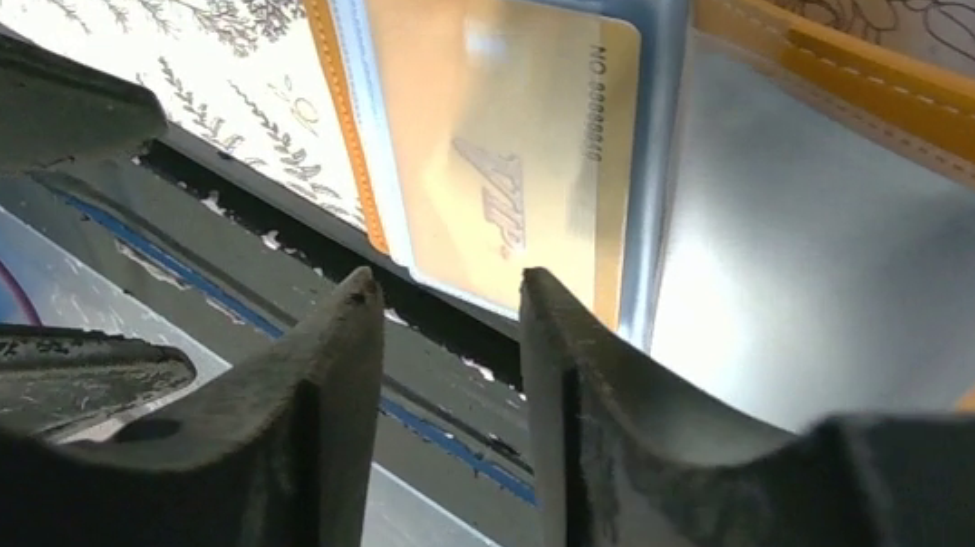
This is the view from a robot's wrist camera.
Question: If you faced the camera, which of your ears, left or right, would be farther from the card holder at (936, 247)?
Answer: right

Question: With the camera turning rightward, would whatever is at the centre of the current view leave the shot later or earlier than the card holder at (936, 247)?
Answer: earlier

